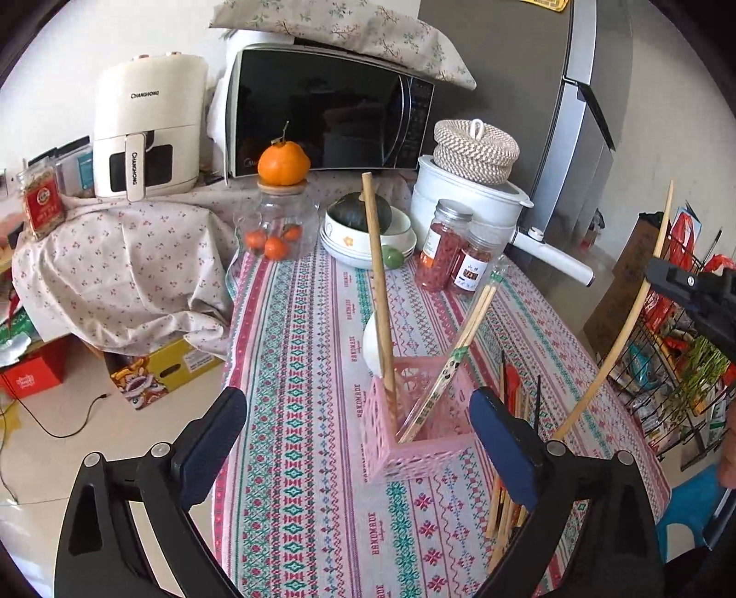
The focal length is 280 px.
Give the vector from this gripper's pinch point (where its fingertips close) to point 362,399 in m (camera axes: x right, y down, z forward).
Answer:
(0.003, 0.062, 0.163)

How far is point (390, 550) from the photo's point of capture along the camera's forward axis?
0.173 m

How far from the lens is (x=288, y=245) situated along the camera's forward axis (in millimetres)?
466

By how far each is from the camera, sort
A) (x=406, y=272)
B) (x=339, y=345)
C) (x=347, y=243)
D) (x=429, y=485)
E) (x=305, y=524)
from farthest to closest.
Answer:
(x=406, y=272), (x=347, y=243), (x=339, y=345), (x=429, y=485), (x=305, y=524)

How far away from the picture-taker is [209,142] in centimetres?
47.9

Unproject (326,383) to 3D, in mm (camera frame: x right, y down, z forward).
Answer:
(-36, 81, 304)

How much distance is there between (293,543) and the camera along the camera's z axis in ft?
0.551

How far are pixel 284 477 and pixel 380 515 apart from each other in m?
0.093

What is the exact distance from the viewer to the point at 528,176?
0.565 meters

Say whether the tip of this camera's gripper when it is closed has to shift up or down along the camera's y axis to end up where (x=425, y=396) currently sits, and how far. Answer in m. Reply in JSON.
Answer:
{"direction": "down", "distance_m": 0.036}

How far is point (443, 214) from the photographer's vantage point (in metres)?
0.387

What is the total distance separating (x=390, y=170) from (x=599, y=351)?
1123 mm

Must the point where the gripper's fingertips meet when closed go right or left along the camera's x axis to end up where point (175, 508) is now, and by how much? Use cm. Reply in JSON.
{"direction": "left", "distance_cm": 4.4}

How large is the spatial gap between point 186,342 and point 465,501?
58.2 cm

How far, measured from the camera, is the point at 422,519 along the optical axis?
199mm

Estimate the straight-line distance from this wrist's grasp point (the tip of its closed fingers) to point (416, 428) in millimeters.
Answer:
120

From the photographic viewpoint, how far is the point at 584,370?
1.209 feet

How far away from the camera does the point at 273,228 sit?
1.443ft

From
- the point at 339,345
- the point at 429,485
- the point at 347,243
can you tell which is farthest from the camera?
the point at 347,243

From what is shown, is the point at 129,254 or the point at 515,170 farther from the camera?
the point at 515,170

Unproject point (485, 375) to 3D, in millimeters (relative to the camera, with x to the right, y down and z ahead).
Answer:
(169, 87, 345)

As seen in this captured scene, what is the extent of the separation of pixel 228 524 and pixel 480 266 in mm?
464

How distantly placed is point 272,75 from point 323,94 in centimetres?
11.1

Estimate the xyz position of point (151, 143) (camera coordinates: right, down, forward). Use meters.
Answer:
(-0.363, -0.291, 0.324)

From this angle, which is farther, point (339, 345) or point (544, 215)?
point (544, 215)

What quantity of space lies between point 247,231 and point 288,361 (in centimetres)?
26.6
